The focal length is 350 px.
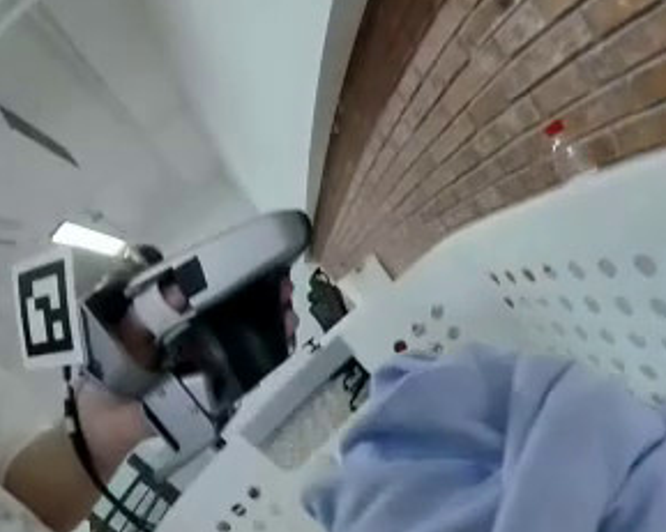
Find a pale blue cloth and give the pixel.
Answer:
[487,473]

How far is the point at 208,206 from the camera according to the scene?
14.791 ft

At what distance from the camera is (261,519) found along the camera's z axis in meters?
0.171

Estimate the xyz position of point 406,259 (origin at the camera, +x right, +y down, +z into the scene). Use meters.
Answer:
(0.358, -0.042, 1.747)

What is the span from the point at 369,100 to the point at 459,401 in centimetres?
113.5

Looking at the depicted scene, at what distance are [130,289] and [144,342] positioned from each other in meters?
0.031

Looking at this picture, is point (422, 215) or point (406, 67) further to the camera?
point (422, 215)

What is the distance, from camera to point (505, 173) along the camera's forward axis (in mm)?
763

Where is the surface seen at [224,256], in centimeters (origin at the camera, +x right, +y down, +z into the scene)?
(-5.8, -0.6, 19.8)

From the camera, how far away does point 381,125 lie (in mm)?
1130

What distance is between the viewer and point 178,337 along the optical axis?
212 millimetres

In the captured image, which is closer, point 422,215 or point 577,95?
point 577,95

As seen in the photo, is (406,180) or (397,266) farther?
(397,266)

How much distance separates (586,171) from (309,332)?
13.424ft

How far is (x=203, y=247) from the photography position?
0.650 ft

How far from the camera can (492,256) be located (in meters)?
0.165

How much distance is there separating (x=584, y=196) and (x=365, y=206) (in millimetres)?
1663

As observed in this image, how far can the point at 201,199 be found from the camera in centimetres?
451.2
